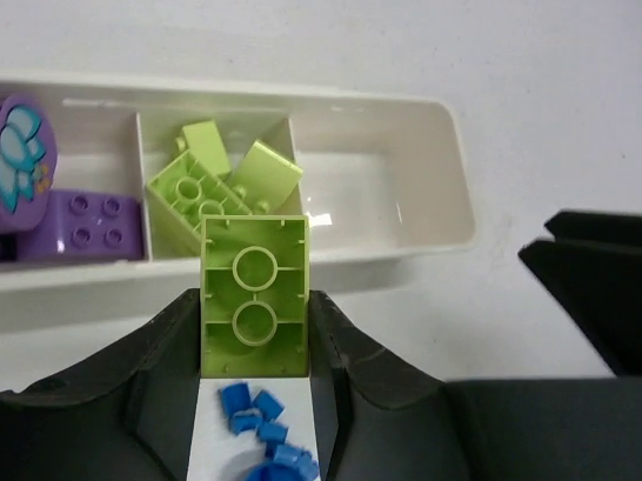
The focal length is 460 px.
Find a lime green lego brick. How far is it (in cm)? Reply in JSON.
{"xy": [256, 255], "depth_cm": 13.4}
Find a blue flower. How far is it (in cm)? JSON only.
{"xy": [15, 169], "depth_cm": 18.7}
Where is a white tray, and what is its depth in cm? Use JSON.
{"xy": [381, 195], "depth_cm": 32.9}
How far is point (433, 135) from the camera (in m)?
0.303
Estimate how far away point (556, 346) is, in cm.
36.3
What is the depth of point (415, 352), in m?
0.315
